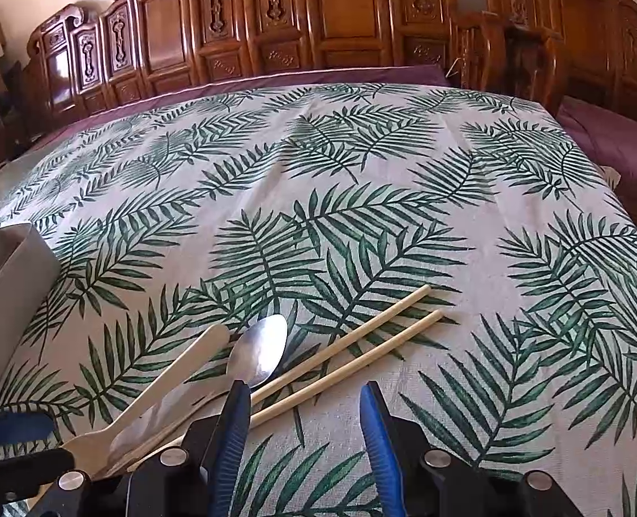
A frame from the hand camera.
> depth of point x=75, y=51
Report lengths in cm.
The depth is 116.1 cm.
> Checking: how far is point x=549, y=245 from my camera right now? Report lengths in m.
Roughly 0.219 m from the viewpoint.
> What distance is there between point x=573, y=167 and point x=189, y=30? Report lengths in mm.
About 1328 mm, straight-line.
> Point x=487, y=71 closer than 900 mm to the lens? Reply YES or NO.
YES.
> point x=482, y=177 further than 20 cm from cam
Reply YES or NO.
YES.
